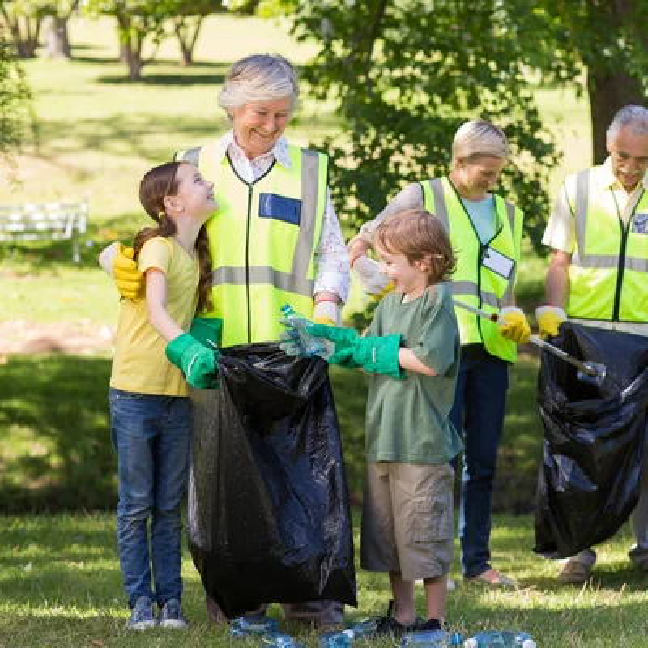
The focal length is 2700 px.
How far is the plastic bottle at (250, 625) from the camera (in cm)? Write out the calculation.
Endpoints: (228, 627), (277, 625)
Physical span ≈ 14.5 cm
Span in pixels = √((277 - 228)² + (627 - 625)²) = 49 px
Depth = focal length × physical span / span in pixels = 2700 × 14.5 / 49 = 799.0 cm
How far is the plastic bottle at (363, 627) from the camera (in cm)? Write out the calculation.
Endpoints: (343, 631), (379, 619)
Physical span ≈ 11.4 cm
Span in pixels = √((379 - 343)² + (631 - 619)²) = 38 px
Depth = focal length × physical span / span in pixels = 2700 × 11.4 / 38 = 810.0 cm
